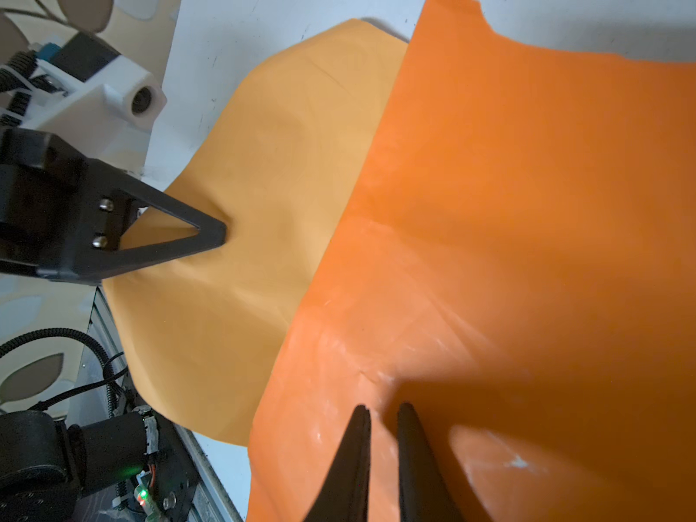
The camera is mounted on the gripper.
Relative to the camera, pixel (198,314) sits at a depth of 20 cm.
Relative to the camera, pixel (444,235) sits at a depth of 9 cm.
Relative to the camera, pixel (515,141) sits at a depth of 7 cm.
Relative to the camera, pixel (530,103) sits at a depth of 7 cm.
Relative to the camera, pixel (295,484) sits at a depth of 12 cm.
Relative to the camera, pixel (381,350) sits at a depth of 11 cm.
